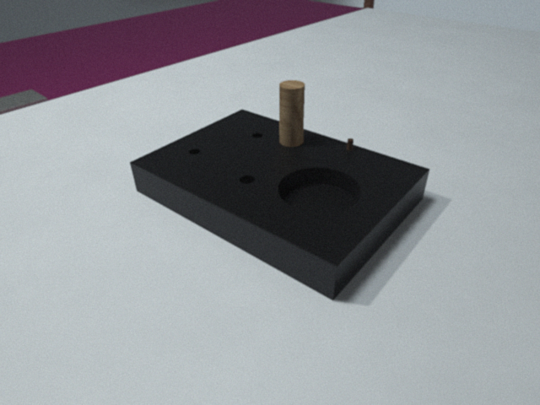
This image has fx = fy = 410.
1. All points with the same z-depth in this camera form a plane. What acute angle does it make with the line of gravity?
35°.
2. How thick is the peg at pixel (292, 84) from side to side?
1.8 centimetres.
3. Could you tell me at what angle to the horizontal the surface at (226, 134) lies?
0°.
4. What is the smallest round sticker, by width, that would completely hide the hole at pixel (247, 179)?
1.0 centimetres.
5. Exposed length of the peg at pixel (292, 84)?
4.5 centimetres.
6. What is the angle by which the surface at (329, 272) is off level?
90°.
